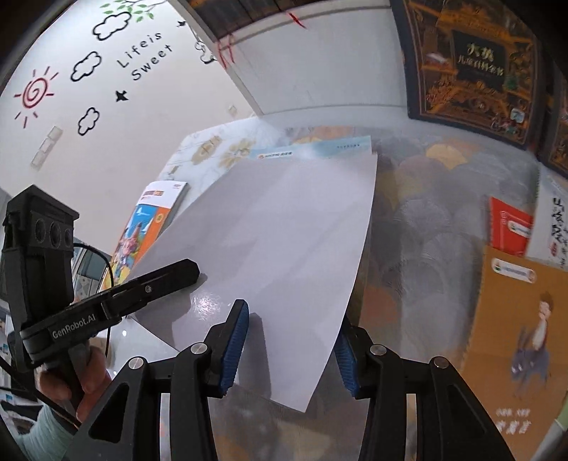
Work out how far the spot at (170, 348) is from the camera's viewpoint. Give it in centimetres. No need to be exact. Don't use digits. twenty-four centimetres
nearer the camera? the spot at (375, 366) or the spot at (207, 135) the spot at (375, 366)
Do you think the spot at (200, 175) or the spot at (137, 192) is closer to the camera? the spot at (200, 175)
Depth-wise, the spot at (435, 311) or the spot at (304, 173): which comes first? the spot at (435, 311)
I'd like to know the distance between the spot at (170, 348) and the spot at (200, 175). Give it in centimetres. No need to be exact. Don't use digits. thirty-one centimetres
